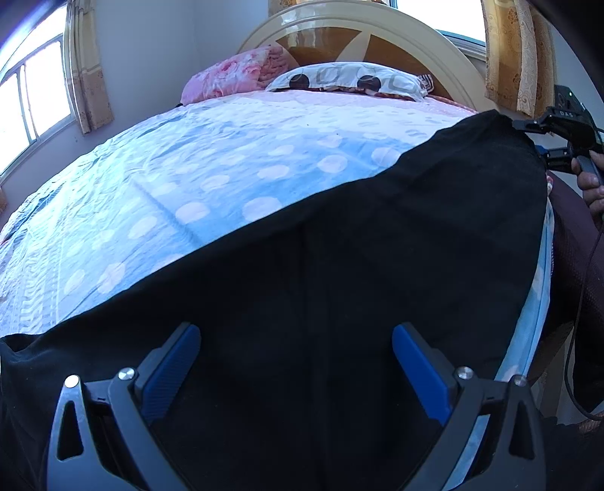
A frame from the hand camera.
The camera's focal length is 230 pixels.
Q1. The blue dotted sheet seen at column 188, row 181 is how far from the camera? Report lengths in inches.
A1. Its depth is about 8.8 inches.

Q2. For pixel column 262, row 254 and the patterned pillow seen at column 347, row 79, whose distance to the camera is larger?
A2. The patterned pillow seen at column 347, row 79 lies farther out.

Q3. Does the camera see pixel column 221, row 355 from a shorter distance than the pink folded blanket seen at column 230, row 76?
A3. yes

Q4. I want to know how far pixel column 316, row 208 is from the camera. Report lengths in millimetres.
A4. Looks like 144 millimetres.

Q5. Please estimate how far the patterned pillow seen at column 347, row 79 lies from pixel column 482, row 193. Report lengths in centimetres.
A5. Just about 73.0 centimetres.

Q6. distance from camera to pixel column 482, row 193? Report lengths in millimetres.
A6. Approximately 144 millimetres.

